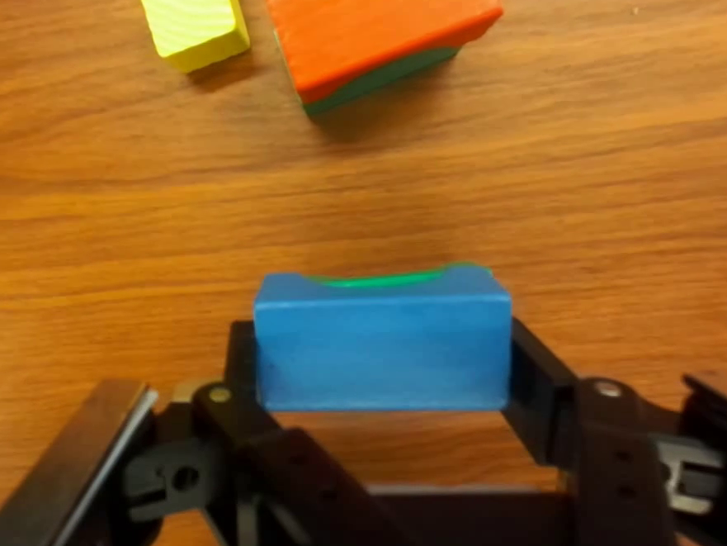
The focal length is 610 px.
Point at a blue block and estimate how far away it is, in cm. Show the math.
Position in the image: (396, 344)
Endpoints: (257, 338), (510, 337)
Span in pixels = sqrt((510 - 257)^2 + (338 - 337)^2) = 253 px
Actual span ≈ 6.1 cm
Depth = focal length * actual span / span in pixels = 610 * 6.1 / 253 = 14.7 cm
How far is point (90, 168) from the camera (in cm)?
25.4
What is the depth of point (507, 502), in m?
0.093
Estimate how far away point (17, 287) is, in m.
0.267
